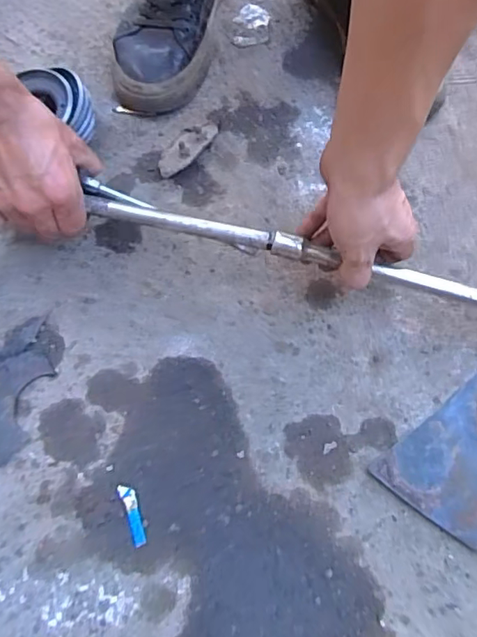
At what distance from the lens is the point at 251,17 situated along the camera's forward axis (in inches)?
23.23

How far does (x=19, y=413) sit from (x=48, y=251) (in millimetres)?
146

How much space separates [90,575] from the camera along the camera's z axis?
1.450ft

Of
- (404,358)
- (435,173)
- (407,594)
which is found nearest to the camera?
(407,594)

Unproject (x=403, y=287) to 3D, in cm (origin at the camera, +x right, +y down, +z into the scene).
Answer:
(15.4, -3.1, 47.6)

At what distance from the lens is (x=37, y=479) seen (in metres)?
0.468

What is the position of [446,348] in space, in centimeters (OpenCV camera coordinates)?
(18.4, 2.4, 45.8)

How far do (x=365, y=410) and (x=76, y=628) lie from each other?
25.3 centimetres

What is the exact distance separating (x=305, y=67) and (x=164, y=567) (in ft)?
1.647

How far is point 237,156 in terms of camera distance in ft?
1.761

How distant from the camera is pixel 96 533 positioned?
45.0cm

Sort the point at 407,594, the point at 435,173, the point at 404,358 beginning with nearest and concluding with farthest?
the point at 407,594 < the point at 404,358 < the point at 435,173

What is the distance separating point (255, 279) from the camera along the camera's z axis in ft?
1.616

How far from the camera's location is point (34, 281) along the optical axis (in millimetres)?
522

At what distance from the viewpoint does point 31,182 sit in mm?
425

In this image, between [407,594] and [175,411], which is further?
[175,411]

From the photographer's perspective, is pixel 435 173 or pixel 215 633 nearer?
pixel 215 633

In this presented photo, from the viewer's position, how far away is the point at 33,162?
1.362 feet

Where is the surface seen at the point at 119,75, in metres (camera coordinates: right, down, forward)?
(-0.129, -0.267, 0.558)

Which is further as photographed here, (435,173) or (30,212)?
(435,173)

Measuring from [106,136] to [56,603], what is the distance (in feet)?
1.335

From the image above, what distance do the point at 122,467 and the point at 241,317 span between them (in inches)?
5.86

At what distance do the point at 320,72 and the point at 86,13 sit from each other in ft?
0.974
